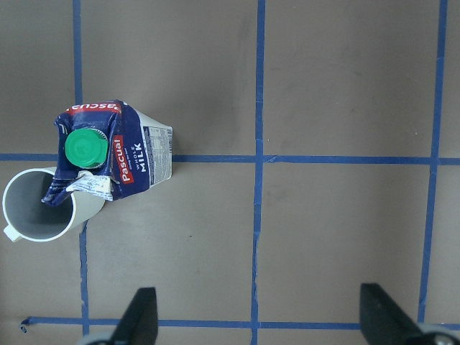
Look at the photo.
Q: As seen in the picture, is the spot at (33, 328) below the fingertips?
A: yes
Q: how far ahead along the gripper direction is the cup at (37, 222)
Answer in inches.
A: 9.5 in
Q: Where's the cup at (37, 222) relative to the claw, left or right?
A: left
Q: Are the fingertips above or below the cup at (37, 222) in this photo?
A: below
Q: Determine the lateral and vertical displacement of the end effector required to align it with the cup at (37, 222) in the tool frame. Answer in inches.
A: left 9.7 in, down 1.2 in
